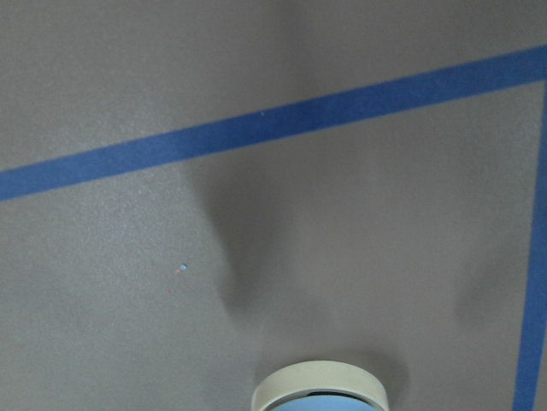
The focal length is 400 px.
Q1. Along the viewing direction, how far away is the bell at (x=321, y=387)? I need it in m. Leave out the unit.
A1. 0.175

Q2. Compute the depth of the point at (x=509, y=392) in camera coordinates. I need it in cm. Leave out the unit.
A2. 19.8

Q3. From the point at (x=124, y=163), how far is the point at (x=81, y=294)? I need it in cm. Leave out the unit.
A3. 6.6

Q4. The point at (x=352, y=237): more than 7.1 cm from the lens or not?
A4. Yes

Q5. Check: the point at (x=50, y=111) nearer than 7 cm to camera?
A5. No

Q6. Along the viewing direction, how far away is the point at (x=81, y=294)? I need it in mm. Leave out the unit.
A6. 166

